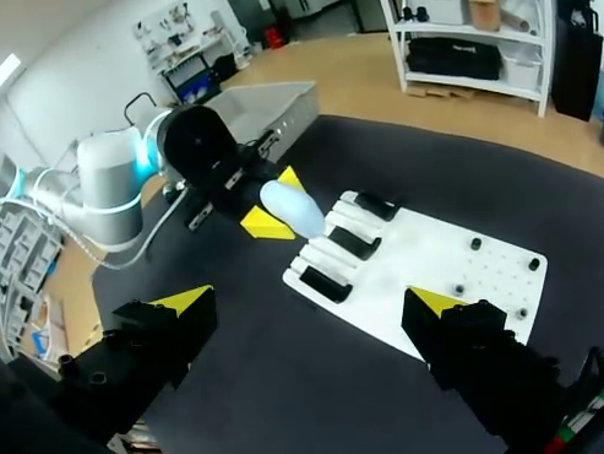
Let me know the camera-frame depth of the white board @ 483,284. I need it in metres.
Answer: Seen from the camera, the white board @ 483,284 lies at a depth of 0.23 m.
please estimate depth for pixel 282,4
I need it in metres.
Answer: Pixel 282,4 has a depth from the camera of 3.02 m.
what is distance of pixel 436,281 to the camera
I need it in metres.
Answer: The photo places pixel 436,281 at a depth of 0.25 m.
